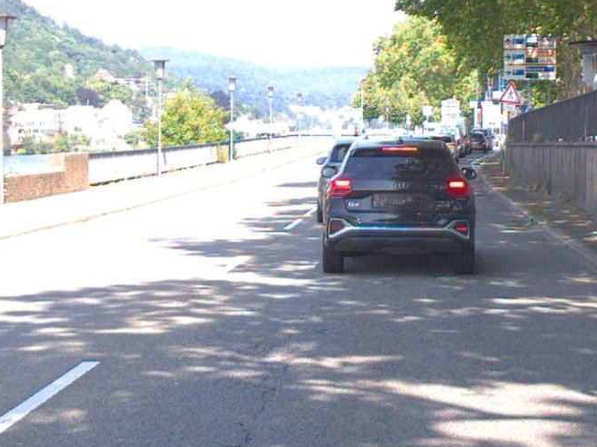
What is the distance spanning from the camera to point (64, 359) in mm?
10455

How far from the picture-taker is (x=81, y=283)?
52.9ft

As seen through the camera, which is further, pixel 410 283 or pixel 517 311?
pixel 410 283

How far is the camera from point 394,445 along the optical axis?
738 centimetres

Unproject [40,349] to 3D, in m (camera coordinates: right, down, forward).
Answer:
(-1.87, 0.87, 10.92)

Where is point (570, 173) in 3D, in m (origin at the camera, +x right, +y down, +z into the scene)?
(6.21, -1.09, 32.85)

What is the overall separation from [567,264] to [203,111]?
56217 mm

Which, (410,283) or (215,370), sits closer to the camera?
(215,370)

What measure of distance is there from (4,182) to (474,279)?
67.5 feet

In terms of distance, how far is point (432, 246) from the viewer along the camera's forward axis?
16.2m

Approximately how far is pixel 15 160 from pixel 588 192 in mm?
16824

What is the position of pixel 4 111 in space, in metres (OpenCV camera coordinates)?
(-6.81, -2.50, 34.58)

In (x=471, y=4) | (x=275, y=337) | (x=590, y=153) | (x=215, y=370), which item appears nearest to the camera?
(x=215, y=370)

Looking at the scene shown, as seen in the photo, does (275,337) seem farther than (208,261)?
No

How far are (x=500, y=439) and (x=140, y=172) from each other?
4592cm

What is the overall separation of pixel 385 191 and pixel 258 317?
13.5 ft

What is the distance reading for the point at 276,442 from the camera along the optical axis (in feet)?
24.8

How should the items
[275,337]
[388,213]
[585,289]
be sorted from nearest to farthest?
1. [275,337]
2. [585,289]
3. [388,213]

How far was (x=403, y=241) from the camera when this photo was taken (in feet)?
53.2

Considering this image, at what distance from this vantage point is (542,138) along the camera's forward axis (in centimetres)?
4241

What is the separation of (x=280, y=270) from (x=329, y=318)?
4.39 m

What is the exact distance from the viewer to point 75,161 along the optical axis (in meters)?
42.0

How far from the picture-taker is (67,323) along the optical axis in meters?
12.4
